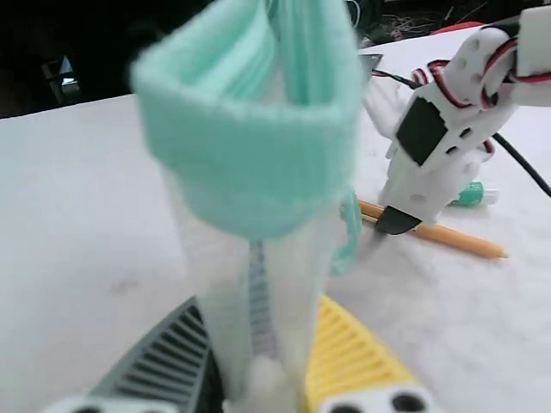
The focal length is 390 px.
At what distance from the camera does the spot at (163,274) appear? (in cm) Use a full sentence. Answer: The spot at (163,274) sits 29.3 cm from the camera.
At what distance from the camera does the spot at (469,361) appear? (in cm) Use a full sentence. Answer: The spot at (469,361) sits 24.2 cm from the camera.
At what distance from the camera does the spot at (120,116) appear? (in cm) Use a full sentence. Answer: The spot at (120,116) sits 44.0 cm from the camera.
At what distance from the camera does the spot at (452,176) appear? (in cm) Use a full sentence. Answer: The spot at (452,176) sits 22.7 cm from the camera.
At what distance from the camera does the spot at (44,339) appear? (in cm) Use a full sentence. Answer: The spot at (44,339) sits 26.2 cm from the camera.
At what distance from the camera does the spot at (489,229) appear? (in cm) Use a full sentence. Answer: The spot at (489,229) sits 31.4 cm from the camera.
